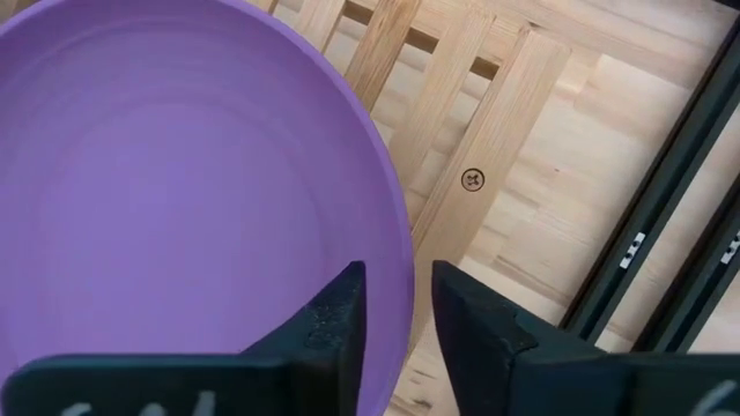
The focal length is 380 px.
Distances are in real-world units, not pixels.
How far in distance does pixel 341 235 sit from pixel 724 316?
1.009 ft

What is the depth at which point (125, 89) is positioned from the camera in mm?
142

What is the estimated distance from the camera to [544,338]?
0.06 meters

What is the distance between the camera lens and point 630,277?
0.27 m

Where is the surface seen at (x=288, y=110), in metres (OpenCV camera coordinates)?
(-0.028, -0.036, 0.135)

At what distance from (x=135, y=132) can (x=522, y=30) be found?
0.15 meters

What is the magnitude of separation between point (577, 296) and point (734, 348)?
11.2cm

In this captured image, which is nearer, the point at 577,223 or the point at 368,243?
the point at 368,243

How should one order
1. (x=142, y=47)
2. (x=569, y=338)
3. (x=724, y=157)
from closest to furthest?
(x=569, y=338) < (x=142, y=47) < (x=724, y=157)

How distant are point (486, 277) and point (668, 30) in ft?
0.74

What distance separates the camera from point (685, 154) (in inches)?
10.27

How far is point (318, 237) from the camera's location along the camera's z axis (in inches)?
5.48

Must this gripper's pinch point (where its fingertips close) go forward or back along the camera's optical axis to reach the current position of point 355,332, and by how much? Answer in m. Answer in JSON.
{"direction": "back", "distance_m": 0.033}

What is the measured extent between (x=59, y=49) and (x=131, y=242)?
0.07 m

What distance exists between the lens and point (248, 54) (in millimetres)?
132

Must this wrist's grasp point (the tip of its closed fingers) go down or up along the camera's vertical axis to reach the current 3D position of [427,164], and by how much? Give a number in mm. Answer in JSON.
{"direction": "up", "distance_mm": 36}

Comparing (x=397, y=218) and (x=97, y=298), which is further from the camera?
(x=97, y=298)

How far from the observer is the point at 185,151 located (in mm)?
145

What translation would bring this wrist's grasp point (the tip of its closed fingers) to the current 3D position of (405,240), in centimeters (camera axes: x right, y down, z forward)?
(0.1, -0.9, 0.7)

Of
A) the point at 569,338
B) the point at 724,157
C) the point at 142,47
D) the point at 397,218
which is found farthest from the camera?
the point at 724,157

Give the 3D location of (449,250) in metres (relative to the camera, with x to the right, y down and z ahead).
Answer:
(0.031, 0.015, 0.141)

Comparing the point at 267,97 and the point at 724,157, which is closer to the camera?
the point at 267,97

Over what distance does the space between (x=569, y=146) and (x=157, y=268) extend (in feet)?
0.93

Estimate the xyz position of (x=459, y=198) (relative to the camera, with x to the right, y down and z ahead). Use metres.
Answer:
(0.034, -0.005, 0.140)

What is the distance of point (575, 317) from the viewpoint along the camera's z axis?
280mm

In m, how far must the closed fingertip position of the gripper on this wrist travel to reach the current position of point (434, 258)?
0.04

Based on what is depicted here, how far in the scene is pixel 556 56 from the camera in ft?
0.44
